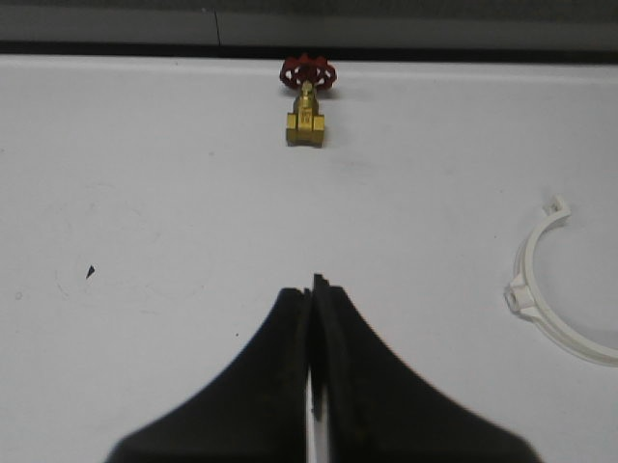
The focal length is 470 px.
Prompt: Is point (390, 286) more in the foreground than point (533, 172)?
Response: yes

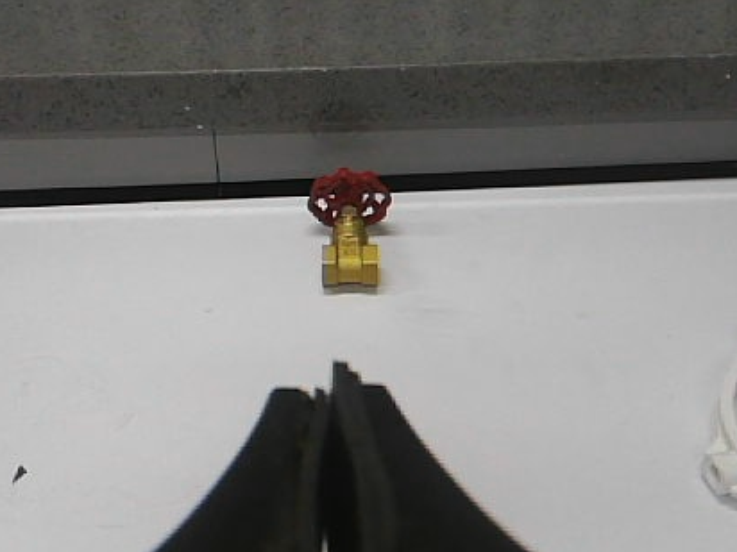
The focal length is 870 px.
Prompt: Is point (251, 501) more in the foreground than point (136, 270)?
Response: yes

